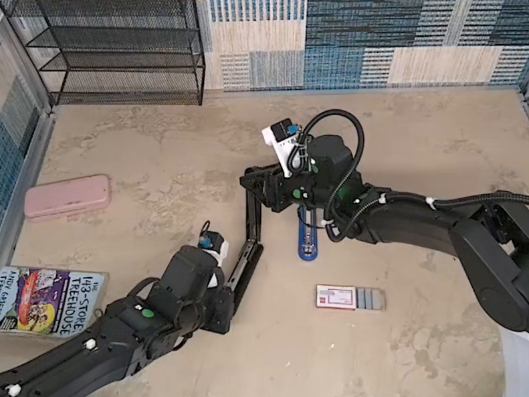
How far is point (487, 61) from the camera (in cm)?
124.0
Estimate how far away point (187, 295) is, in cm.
68.0
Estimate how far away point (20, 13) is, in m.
1.080
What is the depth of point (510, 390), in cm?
64.9
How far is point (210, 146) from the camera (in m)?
1.147
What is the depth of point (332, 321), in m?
0.891
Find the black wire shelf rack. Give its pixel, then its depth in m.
(103, 29), 1.133 m
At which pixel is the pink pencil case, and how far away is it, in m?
(90, 192), 1.030 m
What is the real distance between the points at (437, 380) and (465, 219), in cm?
40.2
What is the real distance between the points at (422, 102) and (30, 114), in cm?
94.5
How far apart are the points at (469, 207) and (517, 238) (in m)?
0.068
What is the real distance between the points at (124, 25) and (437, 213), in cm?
80.3
